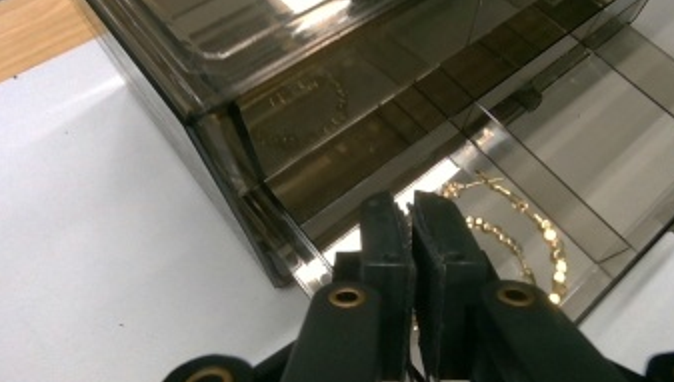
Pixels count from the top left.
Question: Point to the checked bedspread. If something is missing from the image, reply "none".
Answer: none

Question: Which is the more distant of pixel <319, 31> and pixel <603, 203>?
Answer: Pixel <603, 203>.

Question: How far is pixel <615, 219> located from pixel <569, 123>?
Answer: 51 millimetres.

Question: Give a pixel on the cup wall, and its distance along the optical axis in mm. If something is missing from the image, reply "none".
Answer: none

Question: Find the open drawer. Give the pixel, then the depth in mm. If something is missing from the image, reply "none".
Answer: <635, 153>, 193 millimetres

